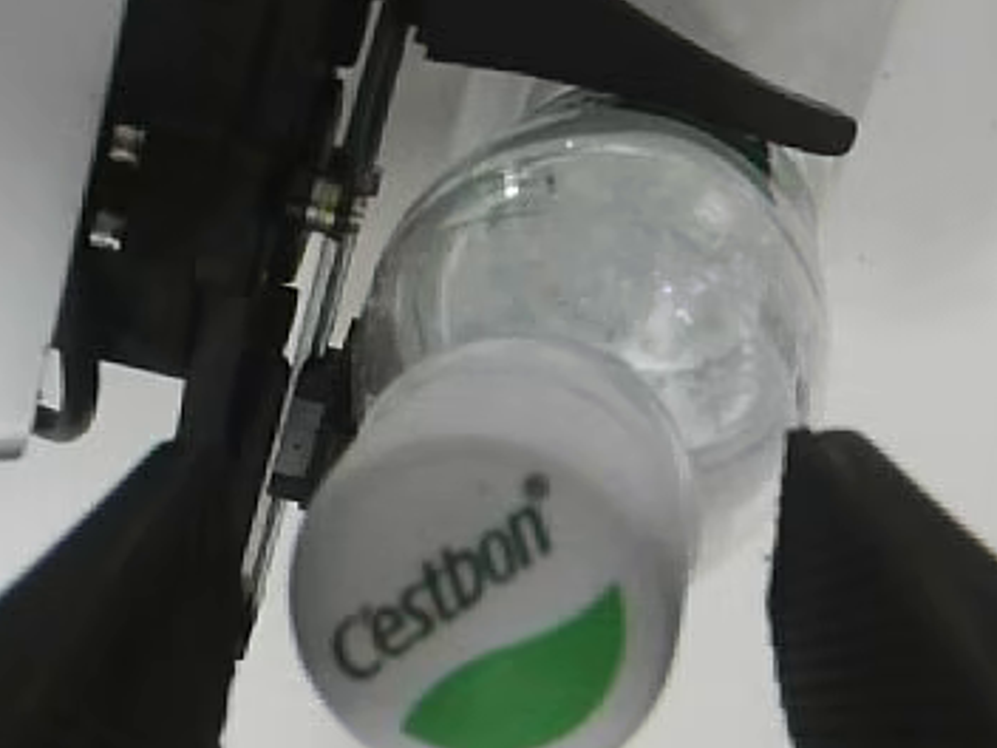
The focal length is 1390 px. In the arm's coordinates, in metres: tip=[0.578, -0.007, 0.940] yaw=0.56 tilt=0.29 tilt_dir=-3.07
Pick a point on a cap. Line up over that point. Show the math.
Cap: at (494, 565)
Where the gripper would land: (506, 536)
Gap right in the picture ~ 0.003 m
Gap up in the picture ~ 0.004 m
Picture right, in the arm's axes = (cos(yaw), sin(yaw)) = (cos(0.56), sin(0.56)) = (0.847, 0.531)
Picture up, in the arm's axes = (-sin(yaw), cos(yaw)) = (-0.531, 0.847)
Move = gap right * picture right + gap up * picture up = 0.003 * (0.847, 0.531) + 0.004 * (-0.531, 0.847) = (0.000, 0.005) m
Target = tip + move = (0.578, -0.007) + (0.000, 0.005) = (0.578, -0.002) m
Distance to move = sqrt(0.000**2 + 0.005**2) = 0.005 m
Lined up before moving (within 0.02 m)? 0.005 < 0.02, so yes
